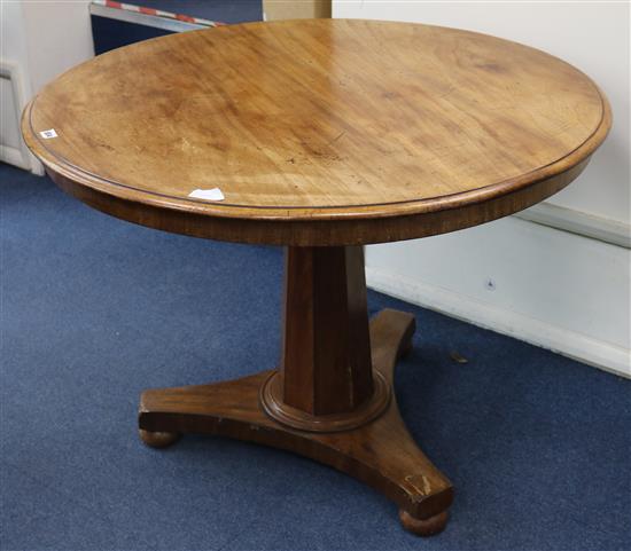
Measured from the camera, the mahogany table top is 2.86 metres away.
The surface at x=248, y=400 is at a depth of 3.41 metres.
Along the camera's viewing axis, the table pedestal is 3.30 metres out.
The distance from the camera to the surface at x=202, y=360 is 3.74 metres.
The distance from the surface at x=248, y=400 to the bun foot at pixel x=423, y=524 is 0.53 metres.
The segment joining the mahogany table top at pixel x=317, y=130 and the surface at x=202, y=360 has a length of 1.05 metres.
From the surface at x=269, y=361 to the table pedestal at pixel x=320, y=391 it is 0.45 metres.
